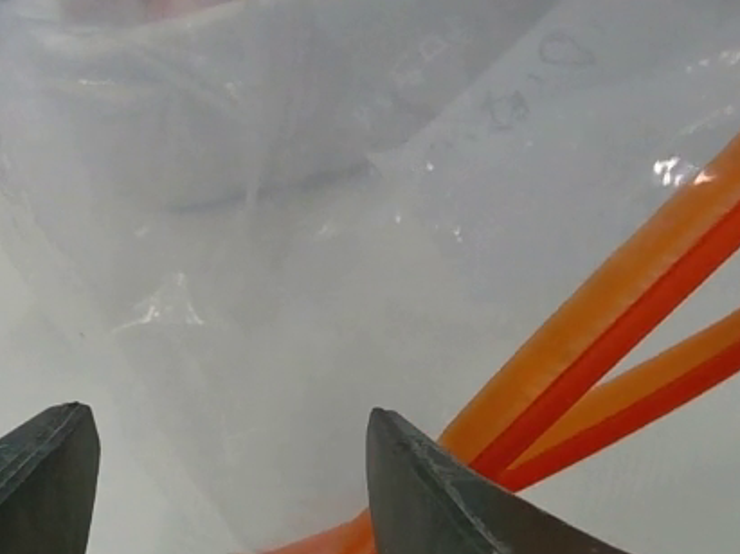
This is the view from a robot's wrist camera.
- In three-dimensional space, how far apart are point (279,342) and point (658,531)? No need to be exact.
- approx. 20 cm
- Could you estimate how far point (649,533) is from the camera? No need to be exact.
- approx. 35 cm
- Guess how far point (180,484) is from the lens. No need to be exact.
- approx. 38 cm
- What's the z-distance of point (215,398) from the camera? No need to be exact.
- approx. 42 cm
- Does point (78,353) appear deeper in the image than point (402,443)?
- yes
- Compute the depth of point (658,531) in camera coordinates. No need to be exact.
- approx. 35 cm
